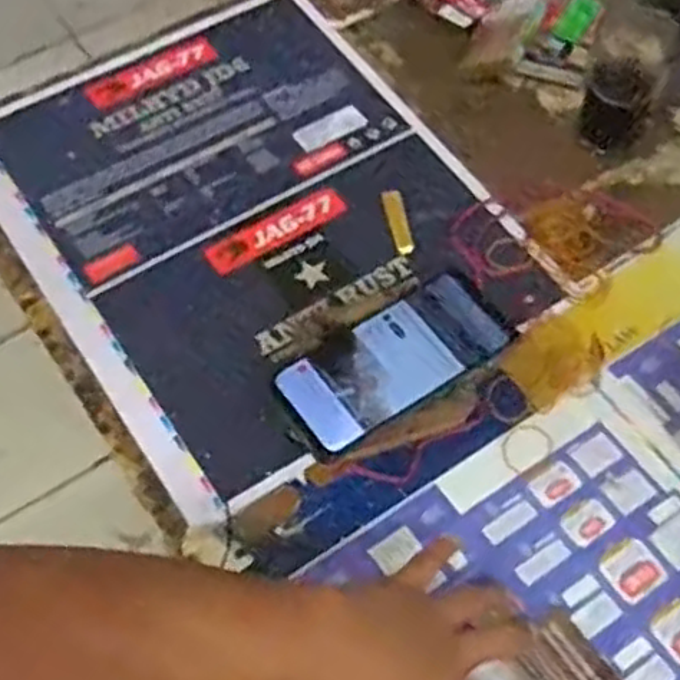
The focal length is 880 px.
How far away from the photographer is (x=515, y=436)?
23.84 inches

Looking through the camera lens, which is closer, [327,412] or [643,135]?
[327,412]

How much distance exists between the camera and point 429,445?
60.5 centimetres

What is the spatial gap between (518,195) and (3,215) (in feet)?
1.33

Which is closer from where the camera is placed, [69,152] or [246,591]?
[246,591]

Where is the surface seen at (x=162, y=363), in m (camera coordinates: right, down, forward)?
(-0.128, 0.019, 0.647)

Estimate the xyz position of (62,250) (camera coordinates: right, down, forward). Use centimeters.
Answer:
(-21.2, -6.6, 69.7)

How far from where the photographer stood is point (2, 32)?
1859 millimetres

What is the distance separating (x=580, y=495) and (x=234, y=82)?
1.522ft

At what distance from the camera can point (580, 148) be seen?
74.8cm

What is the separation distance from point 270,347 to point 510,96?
315mm

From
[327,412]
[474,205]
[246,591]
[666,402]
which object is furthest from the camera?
[474,205]

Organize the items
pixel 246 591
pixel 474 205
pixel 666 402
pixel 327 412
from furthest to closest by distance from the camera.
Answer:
pixel 474 205 > pixel 666 402 > pixel 327 412 > pixel 246 591

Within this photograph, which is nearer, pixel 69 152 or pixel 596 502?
pixel 596 502

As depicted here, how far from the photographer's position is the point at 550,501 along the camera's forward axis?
1.899 feet

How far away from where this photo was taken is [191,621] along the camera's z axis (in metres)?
0.40

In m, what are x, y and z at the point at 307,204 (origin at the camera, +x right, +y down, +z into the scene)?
(-0.024, -0.105, 0.717)

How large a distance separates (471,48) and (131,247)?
344 millimetres

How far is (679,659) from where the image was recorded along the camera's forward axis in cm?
52.1

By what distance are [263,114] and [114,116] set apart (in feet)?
0.40

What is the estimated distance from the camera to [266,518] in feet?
1.89

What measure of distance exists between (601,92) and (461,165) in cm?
14.0

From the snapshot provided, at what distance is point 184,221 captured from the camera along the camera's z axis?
71.2cm
